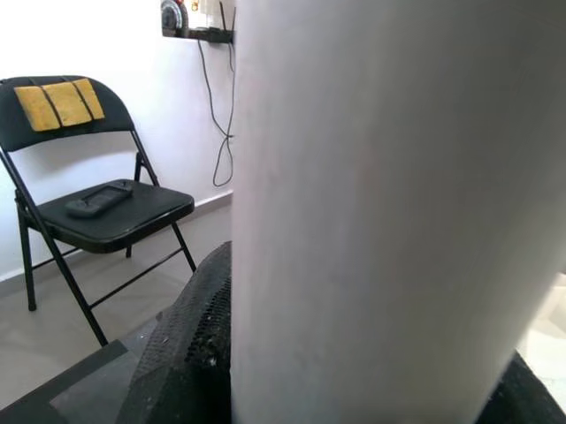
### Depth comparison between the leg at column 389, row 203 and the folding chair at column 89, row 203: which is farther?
the folding chair

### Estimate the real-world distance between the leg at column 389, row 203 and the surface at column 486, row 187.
approximately 1.4 cm

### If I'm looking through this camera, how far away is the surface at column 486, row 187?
approximately 5.0 cm

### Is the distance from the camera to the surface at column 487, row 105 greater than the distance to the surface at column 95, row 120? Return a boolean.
false

